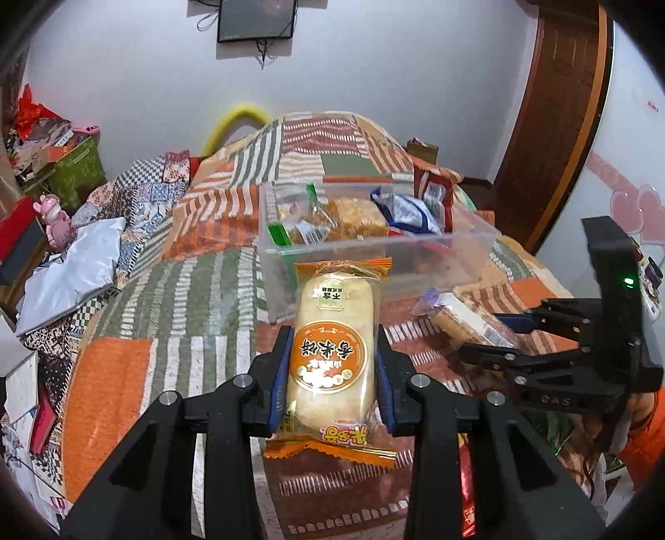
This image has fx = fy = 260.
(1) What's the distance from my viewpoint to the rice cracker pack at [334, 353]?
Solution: 94 millimeters.
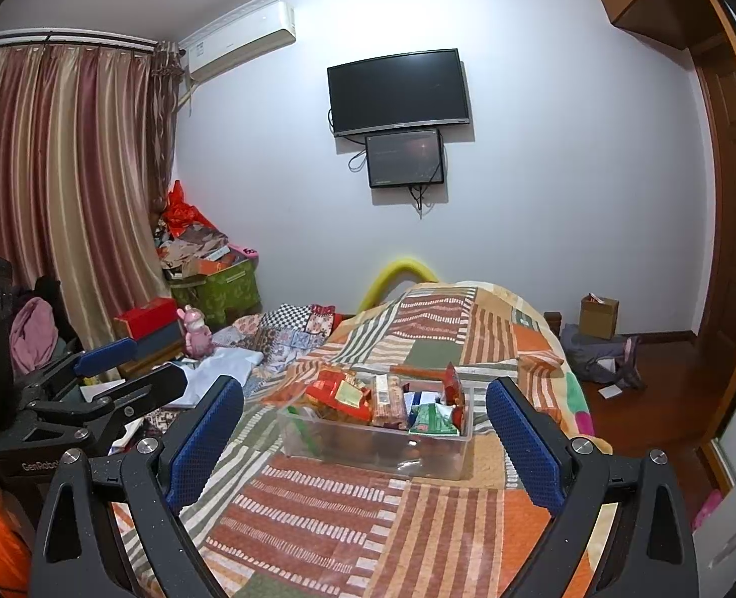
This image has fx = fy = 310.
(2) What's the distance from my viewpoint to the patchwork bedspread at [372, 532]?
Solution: 270 millimeters.
